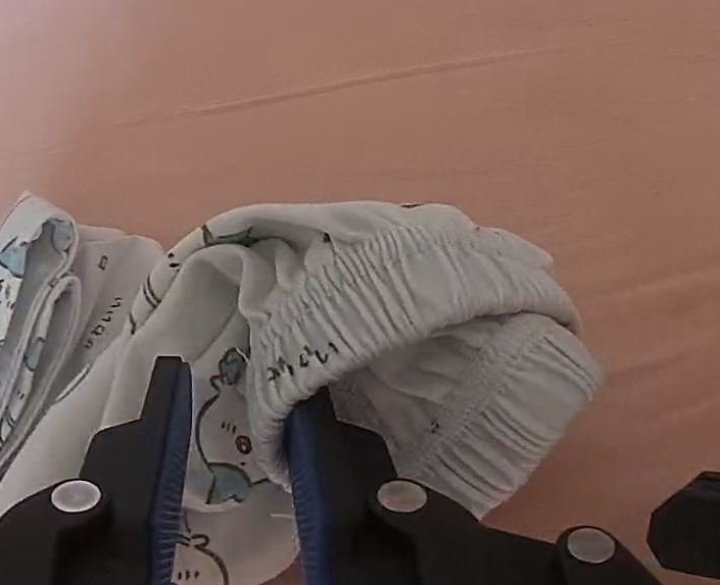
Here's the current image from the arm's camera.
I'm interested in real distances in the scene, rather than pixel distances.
straight-line distance the point at (414, 14) to the point at (217, 392): 0.23 meters
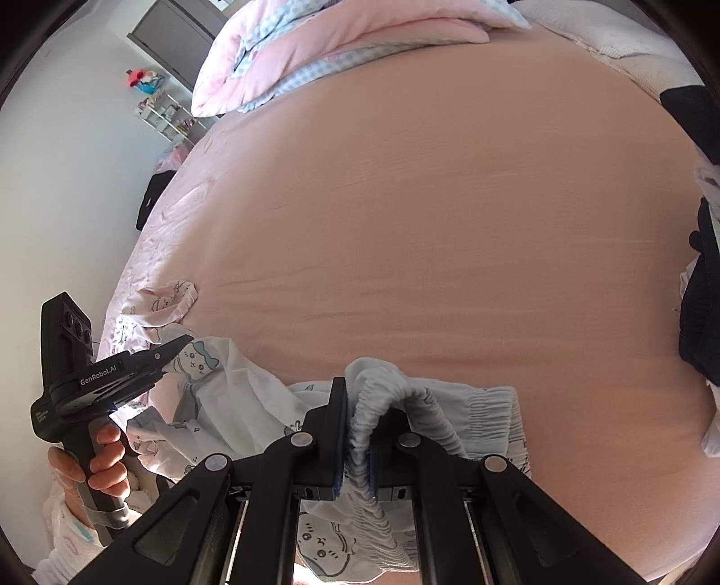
straight-line distance the point at (253, 448) to the point at (272, 192): 0.33 meters
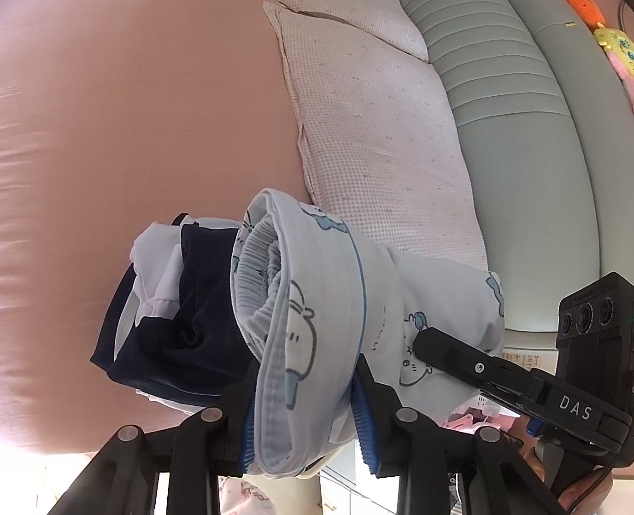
straight-line distance the point at (221, 57) to the point at (539, 208): 0.64 meters
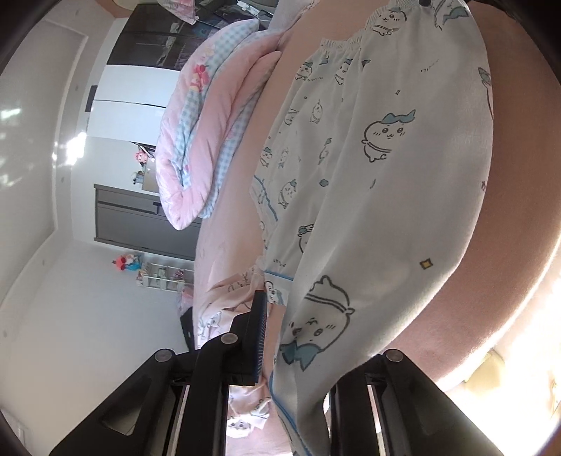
straight-line distance the point at (121, 142) to the point at (153, 200): 0.82 meters
